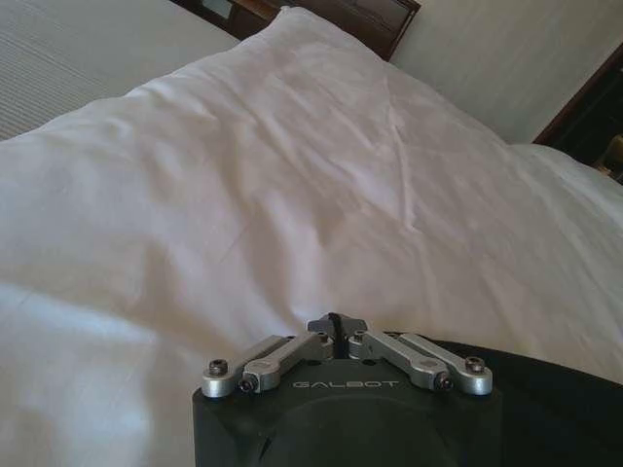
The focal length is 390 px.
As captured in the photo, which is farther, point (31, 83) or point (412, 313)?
point (31, 83)

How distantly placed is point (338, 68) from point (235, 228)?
0.686m

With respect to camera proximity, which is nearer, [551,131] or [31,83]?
[31,83]

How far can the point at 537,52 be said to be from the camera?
3053mm

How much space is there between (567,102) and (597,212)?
2819 millimetres

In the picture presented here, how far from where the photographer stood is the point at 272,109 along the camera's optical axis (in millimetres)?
452

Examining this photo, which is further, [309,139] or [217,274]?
[309,139]

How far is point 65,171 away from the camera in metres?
0.220

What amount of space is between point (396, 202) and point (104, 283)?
0.298m

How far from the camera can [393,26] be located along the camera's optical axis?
2645mm

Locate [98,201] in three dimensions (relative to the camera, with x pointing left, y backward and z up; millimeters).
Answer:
(120, -214, 21)

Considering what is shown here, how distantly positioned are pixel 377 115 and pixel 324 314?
1.679 ft

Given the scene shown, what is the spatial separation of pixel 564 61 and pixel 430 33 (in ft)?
3.616

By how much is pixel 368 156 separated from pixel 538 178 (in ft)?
2.221

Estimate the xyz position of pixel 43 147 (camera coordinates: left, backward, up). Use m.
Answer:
(0.162, -0.229, 0.055)

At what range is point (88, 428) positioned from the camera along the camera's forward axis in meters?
0.139

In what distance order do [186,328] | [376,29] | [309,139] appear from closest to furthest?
[186,328] < [309,139] < [376,29]

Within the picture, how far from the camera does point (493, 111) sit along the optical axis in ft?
10.925

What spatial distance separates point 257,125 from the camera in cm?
40.3

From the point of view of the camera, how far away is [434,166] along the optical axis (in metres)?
0.575

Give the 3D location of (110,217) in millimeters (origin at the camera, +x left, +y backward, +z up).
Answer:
(112, -211, 12)

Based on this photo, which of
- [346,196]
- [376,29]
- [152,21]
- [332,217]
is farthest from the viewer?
[376,29]

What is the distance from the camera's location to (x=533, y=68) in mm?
3119
